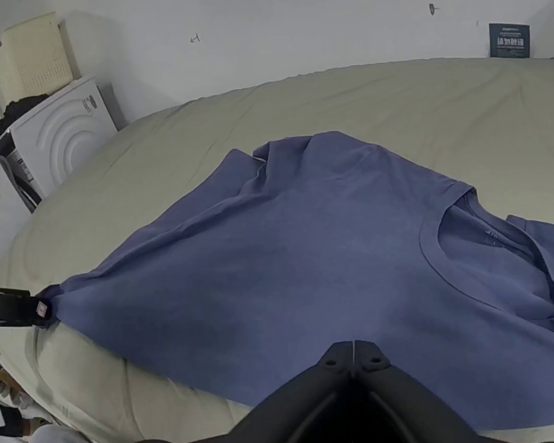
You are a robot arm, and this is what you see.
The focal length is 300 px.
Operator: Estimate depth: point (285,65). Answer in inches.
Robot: 44.6
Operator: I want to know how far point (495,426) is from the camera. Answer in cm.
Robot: 11.8
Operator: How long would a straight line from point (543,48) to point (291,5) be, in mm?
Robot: 1038
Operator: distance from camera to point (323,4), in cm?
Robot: 92.2
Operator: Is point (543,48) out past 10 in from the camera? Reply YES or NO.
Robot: YES
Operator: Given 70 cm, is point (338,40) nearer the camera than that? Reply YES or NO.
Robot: NO
